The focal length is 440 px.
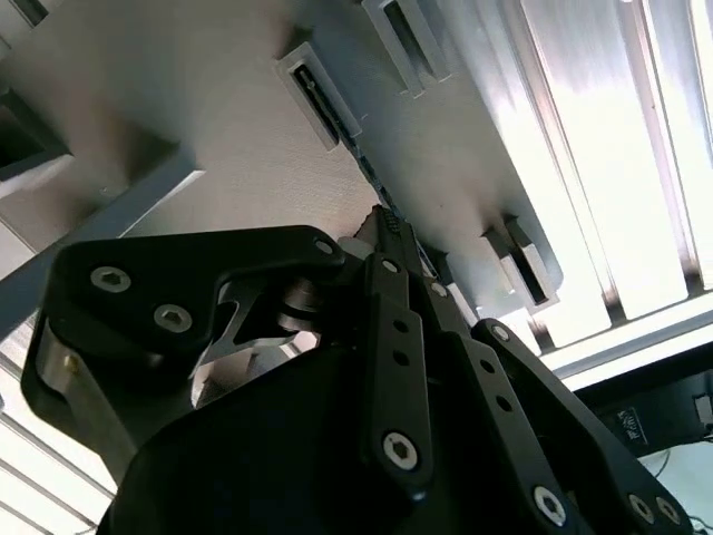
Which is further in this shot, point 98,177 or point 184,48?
point 98,177

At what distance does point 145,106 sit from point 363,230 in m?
0.10

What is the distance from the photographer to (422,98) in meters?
0.18

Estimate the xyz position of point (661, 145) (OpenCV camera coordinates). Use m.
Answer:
(0.132, -0.051, 0.188)

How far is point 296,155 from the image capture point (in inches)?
7.38

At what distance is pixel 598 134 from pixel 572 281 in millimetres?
74

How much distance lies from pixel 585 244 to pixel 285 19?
0.547ft

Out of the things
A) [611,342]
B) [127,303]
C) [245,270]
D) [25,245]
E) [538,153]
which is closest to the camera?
[127,303]

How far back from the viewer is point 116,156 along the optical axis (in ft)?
0.62

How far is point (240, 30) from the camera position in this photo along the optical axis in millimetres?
164

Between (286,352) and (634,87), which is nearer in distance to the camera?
(634,87)

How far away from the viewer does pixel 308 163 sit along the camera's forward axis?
189 millimetres

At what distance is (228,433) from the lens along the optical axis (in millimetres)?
63

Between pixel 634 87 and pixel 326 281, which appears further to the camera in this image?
pixel 634 87

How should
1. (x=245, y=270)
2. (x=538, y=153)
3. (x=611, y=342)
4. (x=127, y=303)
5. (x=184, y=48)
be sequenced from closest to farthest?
1. (x=127, y=303)
2. (x=245, y=270)
3. (x=184, y=48)
4. (x=538, y=153)
5. (x=611, y=342)

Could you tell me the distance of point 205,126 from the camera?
18.2 cm

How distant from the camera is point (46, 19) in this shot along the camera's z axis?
0.537 ft

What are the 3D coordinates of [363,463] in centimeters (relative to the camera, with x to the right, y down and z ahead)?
(0.1, 2.8, 6.2)

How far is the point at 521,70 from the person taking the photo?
0.17 metres

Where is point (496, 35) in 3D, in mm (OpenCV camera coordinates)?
(54, -88, 168)

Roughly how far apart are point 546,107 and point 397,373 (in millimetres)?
150

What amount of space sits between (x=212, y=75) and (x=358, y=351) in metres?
0.14
